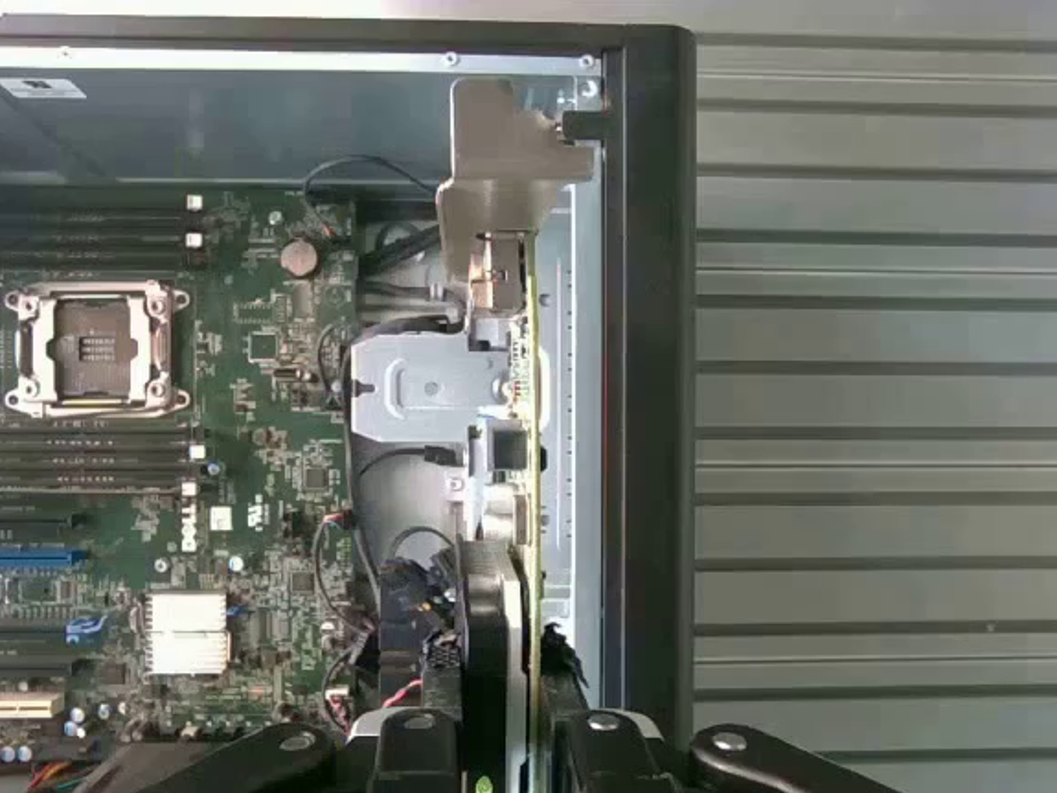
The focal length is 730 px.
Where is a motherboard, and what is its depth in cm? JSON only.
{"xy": [114, 460], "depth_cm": 33.0}
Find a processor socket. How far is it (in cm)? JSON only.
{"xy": [94, 354], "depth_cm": 32.8}
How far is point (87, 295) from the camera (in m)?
0.327
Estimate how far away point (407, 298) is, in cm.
34.4
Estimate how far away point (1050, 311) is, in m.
0.342
